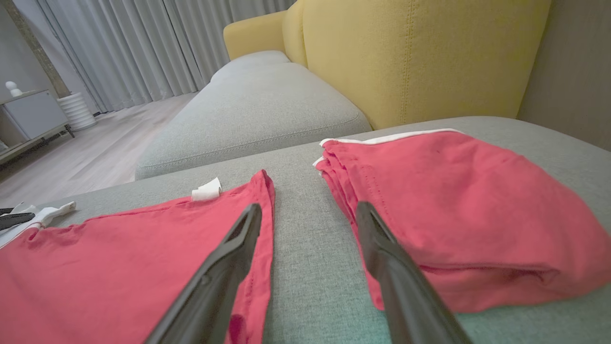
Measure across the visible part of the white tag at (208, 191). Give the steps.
True size: about 3.0 cm
Opposite edges: (193, 200), (221, 184)
Size in pixels = sqrt((221 - 193)^2 + (200 - 184)^2) = 32 px
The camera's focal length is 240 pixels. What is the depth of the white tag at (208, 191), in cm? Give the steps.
Depth = focal length * true size / size in pixels = 240 * 3.0 / 32 = 22.5 cm
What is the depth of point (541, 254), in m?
0.116
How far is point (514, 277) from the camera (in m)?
0.124
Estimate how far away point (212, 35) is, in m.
2.960
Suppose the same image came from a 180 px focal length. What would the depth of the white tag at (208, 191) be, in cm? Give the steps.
Depth = focal length * true size / size in pixels = 180 * 3.0 / 32 = 16.9 cm
